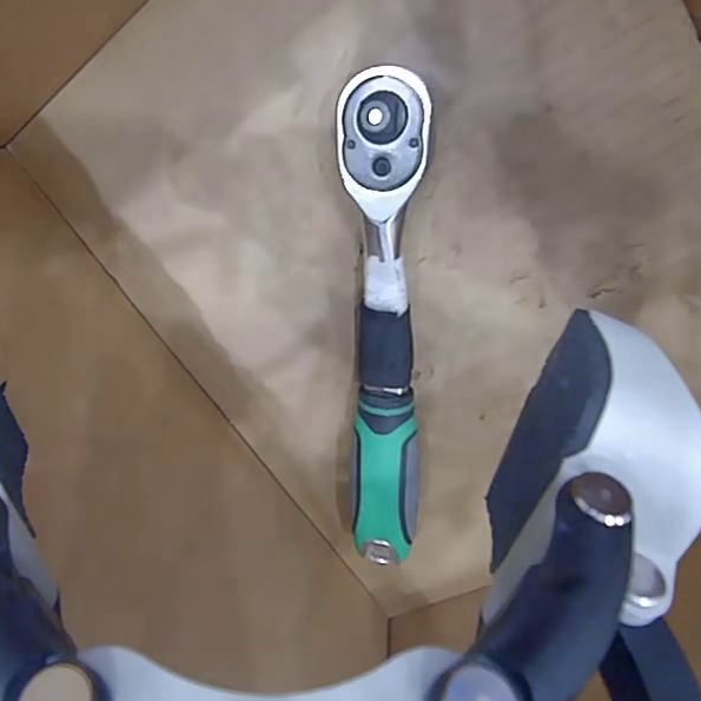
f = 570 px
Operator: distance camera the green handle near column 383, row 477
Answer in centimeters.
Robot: 23.3 cm
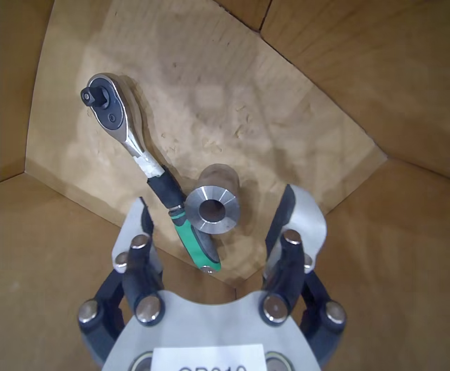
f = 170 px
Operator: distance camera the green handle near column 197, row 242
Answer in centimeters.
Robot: 17.0 cm
